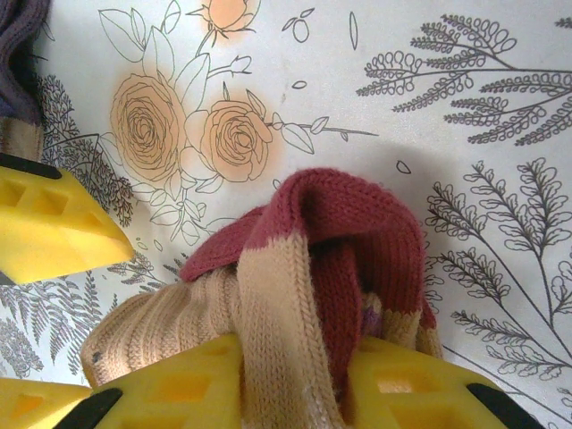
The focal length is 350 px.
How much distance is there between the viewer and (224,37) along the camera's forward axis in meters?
0.103

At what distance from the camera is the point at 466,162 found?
0.267ft

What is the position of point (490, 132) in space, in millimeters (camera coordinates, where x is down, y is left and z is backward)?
(-18, -45, -77)

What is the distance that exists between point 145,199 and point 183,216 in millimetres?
21

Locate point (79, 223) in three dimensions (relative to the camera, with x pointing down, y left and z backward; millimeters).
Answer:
(3, 74, -122)

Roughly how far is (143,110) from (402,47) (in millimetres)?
93

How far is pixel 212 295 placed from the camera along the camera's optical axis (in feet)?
0.293

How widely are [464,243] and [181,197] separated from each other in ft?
0.312

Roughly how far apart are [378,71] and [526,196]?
45mm

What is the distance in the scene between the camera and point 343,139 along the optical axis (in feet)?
0.309

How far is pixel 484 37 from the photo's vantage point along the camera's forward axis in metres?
0.073

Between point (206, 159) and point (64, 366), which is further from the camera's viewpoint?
point (64, 366)

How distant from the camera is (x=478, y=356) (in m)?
0.092

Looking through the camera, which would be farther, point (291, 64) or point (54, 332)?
point (54, 332)

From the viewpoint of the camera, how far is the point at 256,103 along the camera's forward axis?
10.4cm

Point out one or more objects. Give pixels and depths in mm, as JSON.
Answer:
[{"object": "peach sock", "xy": [295, 268], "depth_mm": 60}]

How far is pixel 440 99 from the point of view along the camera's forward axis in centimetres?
8.0

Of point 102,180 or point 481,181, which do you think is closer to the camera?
point 481,181
